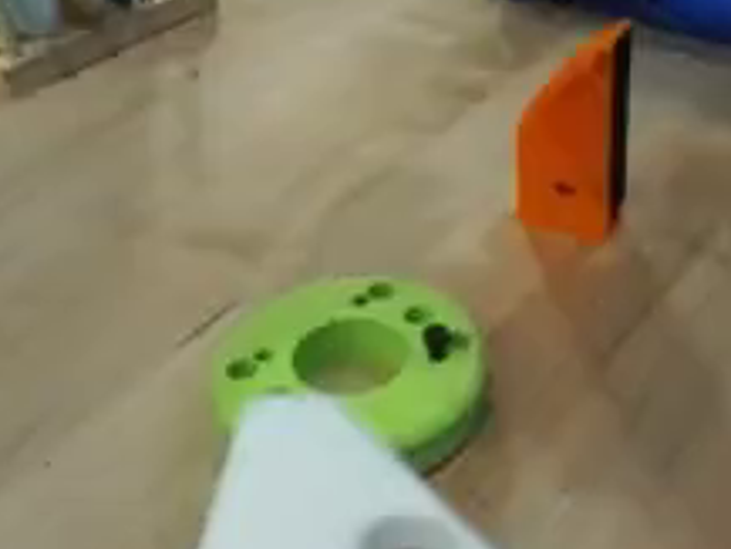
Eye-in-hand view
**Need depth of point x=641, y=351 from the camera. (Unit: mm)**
about 422mm

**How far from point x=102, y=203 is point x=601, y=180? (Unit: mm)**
about 206mm

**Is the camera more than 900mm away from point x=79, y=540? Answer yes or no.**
no

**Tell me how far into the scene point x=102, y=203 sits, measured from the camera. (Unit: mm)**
about 527mm

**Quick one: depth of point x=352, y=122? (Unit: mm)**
about 564mm

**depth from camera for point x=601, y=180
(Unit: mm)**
about 462mm

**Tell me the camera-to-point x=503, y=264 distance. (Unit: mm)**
about 471mm

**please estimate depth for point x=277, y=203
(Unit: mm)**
about 516mm

